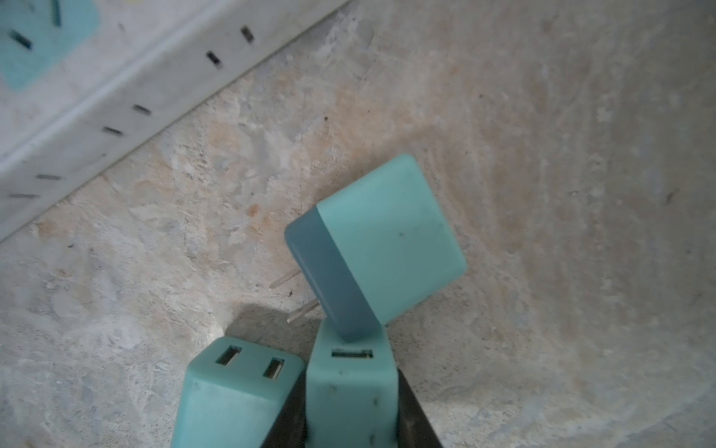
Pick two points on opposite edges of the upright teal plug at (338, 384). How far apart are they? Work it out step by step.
Real span ≈ 2.5 cm
Edges: (306, 384), (398, 384)
Span in pixels = 398 − 306 = 92 px
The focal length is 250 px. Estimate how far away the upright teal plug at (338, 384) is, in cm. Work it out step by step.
Distance from the camera = focal length × real span / span in pixels = 250 × 2.5 / 92 = 6.8 cm
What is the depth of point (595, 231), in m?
0.101
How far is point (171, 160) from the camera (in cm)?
10.7
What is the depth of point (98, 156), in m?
0.095
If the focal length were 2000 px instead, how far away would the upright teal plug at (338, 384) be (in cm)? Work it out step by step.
Distance from the camera = focal length × real span / span in pixels = 2000 × 2.5 / 92 = 54.3 cm
